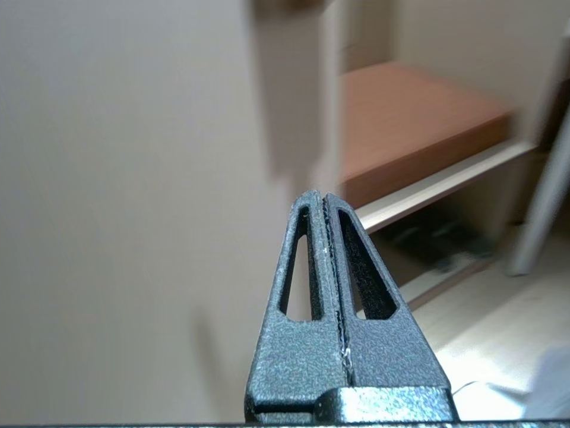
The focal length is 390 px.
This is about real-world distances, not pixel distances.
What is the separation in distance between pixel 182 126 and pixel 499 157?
818mm

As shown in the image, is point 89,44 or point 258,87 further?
point 258,87

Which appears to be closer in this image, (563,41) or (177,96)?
(177,96)

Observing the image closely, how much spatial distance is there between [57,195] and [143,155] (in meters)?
0.076

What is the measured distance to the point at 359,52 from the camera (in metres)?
1.119

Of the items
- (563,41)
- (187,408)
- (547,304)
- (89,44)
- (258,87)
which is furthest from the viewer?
(547,304)

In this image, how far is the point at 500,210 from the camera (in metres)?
1.063

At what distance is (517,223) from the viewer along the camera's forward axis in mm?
1291

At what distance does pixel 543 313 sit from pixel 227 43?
113.0cm

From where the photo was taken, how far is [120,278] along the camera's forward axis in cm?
39.4

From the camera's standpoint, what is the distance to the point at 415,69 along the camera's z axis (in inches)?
42.07

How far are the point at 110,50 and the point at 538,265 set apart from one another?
1.300 m

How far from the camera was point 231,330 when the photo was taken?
0.535 meters

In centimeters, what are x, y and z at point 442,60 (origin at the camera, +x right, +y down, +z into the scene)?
(43.3, -42.3, 106.3)

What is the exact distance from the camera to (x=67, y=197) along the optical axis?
32.6 cm

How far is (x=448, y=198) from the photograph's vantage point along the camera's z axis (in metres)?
1.217

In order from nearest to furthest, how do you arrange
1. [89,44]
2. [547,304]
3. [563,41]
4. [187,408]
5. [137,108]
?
[89,44], [137,108], [187,408], [563,41], [547,304]

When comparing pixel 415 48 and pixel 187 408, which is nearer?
pixel 187 408

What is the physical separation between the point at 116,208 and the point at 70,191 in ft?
0.137

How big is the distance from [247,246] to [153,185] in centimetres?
14.9

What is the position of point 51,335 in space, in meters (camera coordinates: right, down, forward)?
(-0.235, 0.123, 0.385)

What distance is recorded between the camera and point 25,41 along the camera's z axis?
258 millimetres

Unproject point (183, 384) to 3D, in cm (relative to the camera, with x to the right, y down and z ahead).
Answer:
(-14.3, 24.1, 53.9)
